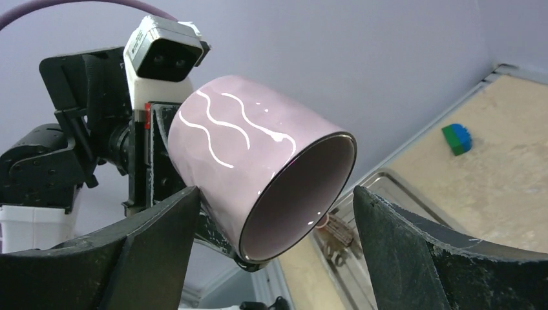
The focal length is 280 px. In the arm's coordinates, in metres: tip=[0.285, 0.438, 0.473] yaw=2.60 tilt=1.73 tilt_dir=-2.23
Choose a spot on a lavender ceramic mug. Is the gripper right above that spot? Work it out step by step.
Lavender ceramic mug: pixel (265, 156)
Spot straight below the gripper: (275, 208)
Gap right in the image ≈ 0.018 m, ignoring height (the point only appears left of the landing spot because of the viewpoint)
Gap up in the image ≈ -0.005 m, ignoring height (the point only appears above the landing spot because of the viewpoint)
Image right, in the arm's axes = (cos(yaw), sin(yaw)) = (cos(2.60), sin(2.60)) = (-0.857, 0.516)
Image up, in the arm's axes = (-sin(yaw), cos(yaw)) = (-0.516, -0.857)
Move = gap right × image right + gap up × image up = 0.018 × (-0.857, 0.516) + (-0.005) × (-0.516, -0.857) = (-0.013, 0.014) m
Goal = tip + move = (0.285, 0.438) + (-0.013, 0.014) = (0.272, 0.452) m
Length of the move = √((-0.013)² + 0.014²) = 0.019 m
Lined up (within 0.02 m)? 0.019 < 0.02, so yes
